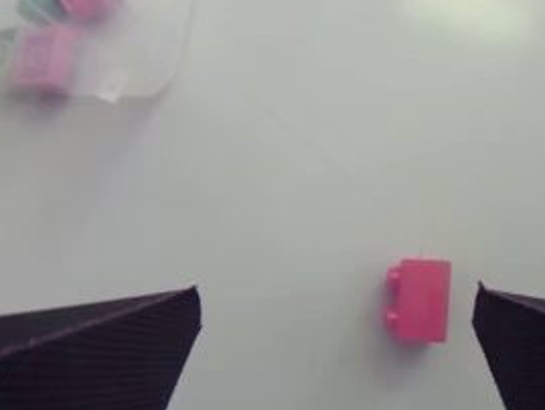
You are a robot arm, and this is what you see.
How far is point (x=238, y=126) from me, looking through this camera? Round it.

Approximately 0.22 m.

How far is point (x=106, y=17) from me, looking through this camera? Round it.

Approximately 0.26 m.

How far is point (x=254, y=159) from me, looking through this camera? Round it.

Approximately 0.22 m.

How far is point (x=102, y=86) from me, looking through this camera? Round it.

Approximately 0.25 m.

How far is point (x=487, y=228) from me, looking through this camera? Round it.

Approximately 0.19 m.

How far is point (x=116, y=183) from me, looking through this camera? Round it.

Approximately 0.23 m.

